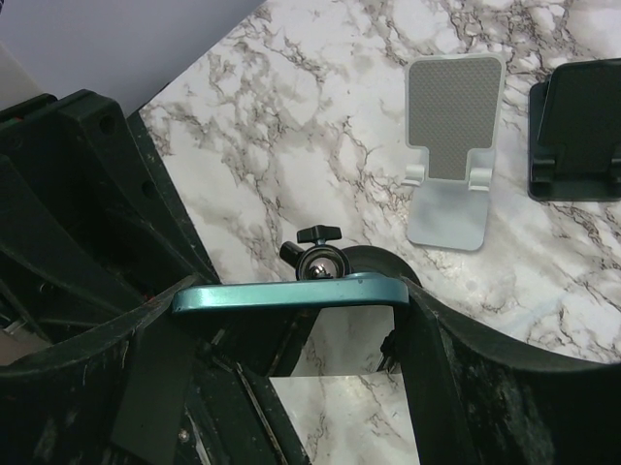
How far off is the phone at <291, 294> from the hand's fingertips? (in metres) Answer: approx. 0.037 metres
